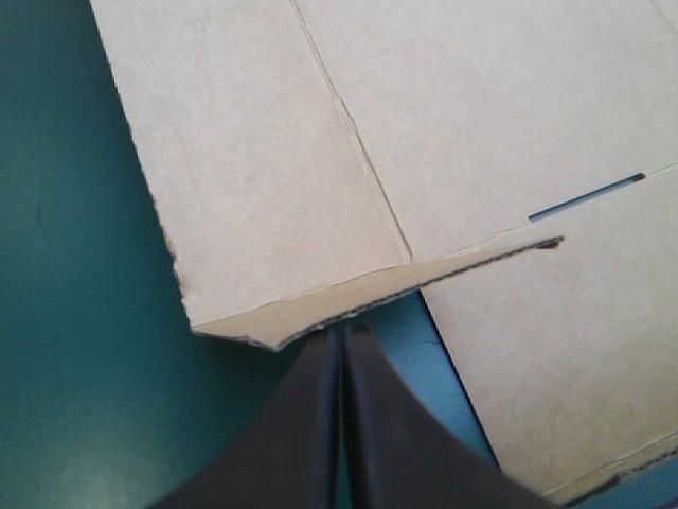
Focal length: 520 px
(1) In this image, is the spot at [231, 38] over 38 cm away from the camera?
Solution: no
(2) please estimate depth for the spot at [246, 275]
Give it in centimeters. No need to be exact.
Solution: That's 23 cm.
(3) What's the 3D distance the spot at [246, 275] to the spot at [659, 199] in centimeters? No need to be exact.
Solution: That's roughly 19 cm.
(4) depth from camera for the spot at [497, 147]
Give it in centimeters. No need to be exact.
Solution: The depth is 26 cm.
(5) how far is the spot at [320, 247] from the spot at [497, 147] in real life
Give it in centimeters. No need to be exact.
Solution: About 10 cm.
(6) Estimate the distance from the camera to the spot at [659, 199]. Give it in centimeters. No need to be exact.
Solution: Estimated at 25 cm.
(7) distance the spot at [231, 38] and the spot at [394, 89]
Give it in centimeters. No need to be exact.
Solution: ~9 cm
